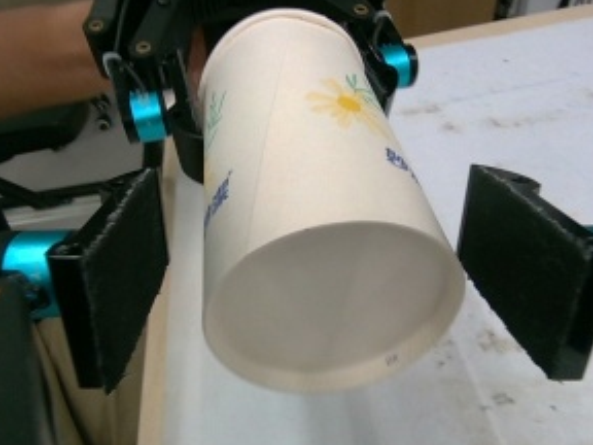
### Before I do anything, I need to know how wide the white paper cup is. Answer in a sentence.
It's about 1.7 inches across.

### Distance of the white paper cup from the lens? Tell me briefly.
Roughly 3.1 inches.

